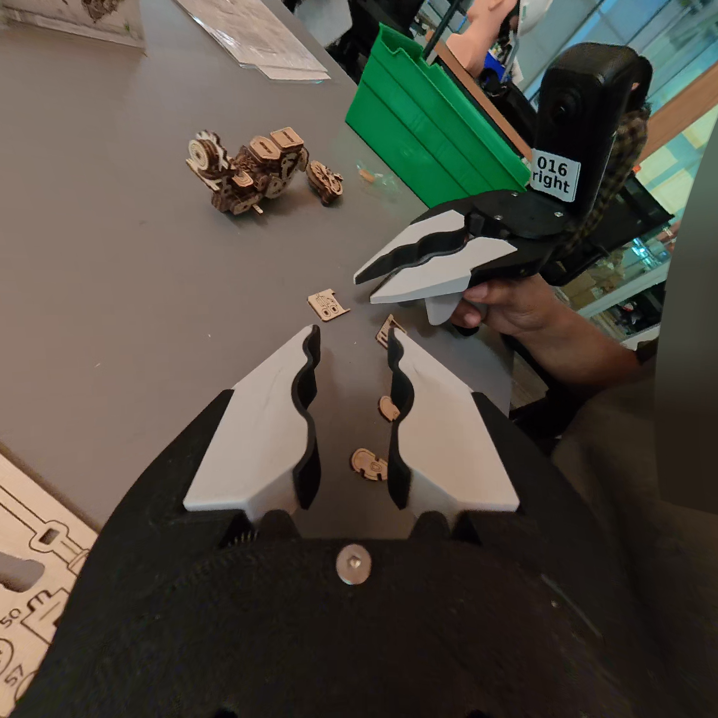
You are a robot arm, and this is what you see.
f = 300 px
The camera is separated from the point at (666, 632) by 15.6 cm.
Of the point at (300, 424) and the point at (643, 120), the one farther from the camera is the point at (643, 120).
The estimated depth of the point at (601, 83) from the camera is 15.6 cm.
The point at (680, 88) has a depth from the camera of 371.9 cm.
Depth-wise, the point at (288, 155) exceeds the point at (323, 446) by 4.6 cm.
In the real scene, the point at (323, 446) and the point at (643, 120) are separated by 177.7 cm, point to point.
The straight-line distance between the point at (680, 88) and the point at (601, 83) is 613.9 cm.
